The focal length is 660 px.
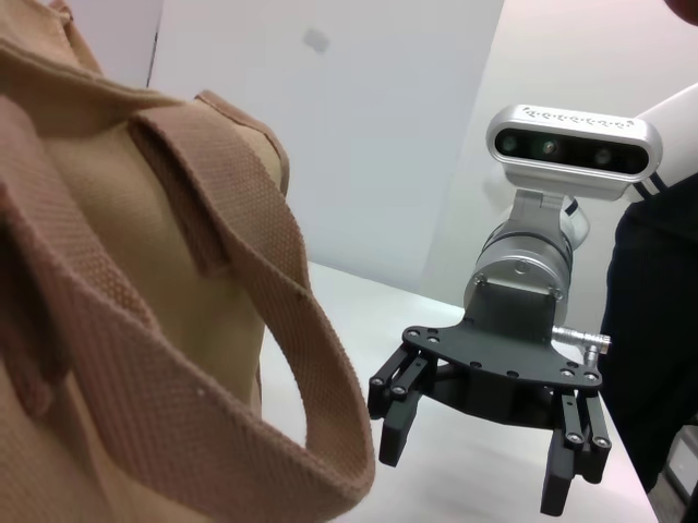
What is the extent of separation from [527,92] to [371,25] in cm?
117.8

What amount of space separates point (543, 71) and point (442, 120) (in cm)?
115.3

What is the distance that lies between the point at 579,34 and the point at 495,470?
1.61 meters

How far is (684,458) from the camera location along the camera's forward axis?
2.44m

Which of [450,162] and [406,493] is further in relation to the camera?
[450,162]

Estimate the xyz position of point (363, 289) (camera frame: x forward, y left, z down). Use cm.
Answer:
(79.5, -2.6, 3.0)

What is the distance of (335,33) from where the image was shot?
786mm

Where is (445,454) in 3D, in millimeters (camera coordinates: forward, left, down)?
(457, -71, 131)

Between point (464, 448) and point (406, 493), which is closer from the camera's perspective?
point (406, 493)

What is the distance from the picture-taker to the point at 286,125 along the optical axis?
0.83 metres

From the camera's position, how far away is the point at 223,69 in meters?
0.82

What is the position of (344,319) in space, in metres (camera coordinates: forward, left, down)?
(0.671, -0.002, 0.056)

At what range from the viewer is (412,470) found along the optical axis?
1.401 feet

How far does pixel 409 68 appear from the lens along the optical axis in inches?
31.05

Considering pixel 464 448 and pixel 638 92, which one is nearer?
pixel 464 448

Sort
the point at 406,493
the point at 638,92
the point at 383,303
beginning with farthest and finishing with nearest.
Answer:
the point at 638,92 > the point at 383,303 > the point at 406,493

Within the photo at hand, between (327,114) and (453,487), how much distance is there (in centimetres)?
52.0

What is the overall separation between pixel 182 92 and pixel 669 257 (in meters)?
0.93

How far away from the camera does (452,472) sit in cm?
43.8

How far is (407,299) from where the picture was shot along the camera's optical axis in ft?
2.62

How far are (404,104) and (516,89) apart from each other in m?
1.15

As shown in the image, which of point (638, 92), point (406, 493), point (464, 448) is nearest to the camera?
point (406, 493)

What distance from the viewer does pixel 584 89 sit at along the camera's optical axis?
1819mm
